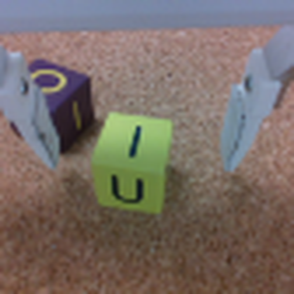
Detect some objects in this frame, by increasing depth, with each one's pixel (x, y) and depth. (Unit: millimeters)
1. yellow-green cube: [131, 155], 172 mm
2. purple cube: [68, 92], 195 mm

